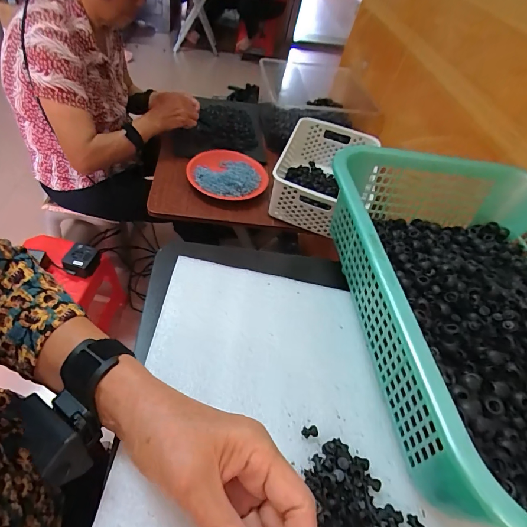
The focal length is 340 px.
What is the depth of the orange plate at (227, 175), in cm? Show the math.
Edges: (186, 168), (268, 182)
Actual span ≈ 20.3 cm
Apparent span = √((268 - 186)² + (182 - 168)²) = 83 px
Depth = focal length × actual span / apparent span = 340 × 20.3 / 83 = 83.2 cm
